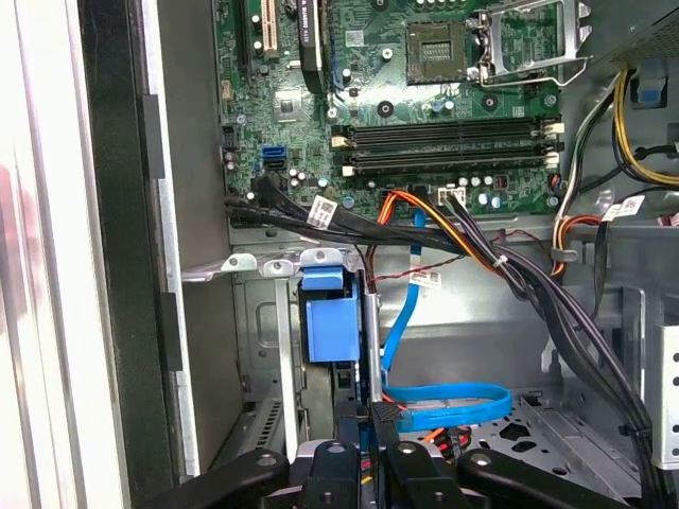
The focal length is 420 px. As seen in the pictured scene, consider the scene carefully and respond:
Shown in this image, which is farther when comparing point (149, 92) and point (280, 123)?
point (280, 123)

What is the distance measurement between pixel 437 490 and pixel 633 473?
215 mm

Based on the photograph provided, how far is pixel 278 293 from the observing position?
179 mm

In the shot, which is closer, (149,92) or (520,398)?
(149,92)

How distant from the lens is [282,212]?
0.849ft

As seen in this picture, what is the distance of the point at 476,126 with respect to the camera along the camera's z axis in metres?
0.299

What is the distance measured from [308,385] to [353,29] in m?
0.252

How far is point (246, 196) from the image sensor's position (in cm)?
31.0

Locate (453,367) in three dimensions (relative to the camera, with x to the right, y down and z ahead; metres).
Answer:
(0.094, 0.087, 0.339)

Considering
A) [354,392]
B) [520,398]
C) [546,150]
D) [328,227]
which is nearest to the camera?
[354,392]

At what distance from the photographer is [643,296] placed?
224 mm

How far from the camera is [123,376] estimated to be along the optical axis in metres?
0.163

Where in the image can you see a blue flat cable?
[451, 415]

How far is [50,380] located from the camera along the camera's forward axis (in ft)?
1.148

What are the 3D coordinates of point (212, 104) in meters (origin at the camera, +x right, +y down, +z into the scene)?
(-0.085, -0.106, 0.287)

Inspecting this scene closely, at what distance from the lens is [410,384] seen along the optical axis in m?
0.342

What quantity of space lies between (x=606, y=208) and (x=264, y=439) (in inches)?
11.69

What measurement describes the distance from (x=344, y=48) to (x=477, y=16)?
0.097 metres
